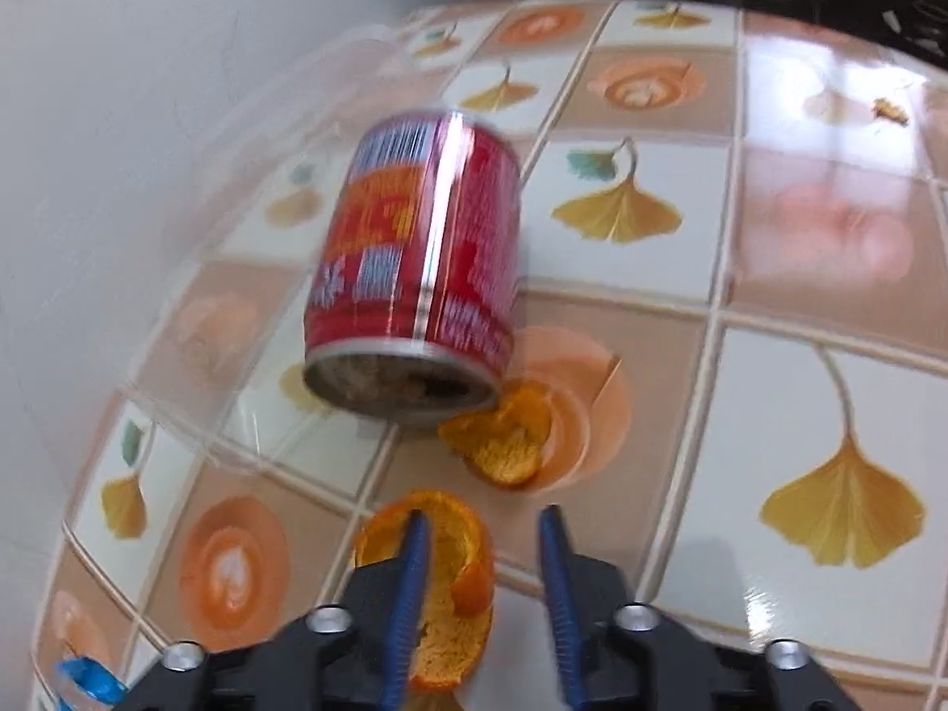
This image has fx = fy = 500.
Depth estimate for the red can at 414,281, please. It's 12.0 cm away.
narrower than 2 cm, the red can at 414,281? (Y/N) N
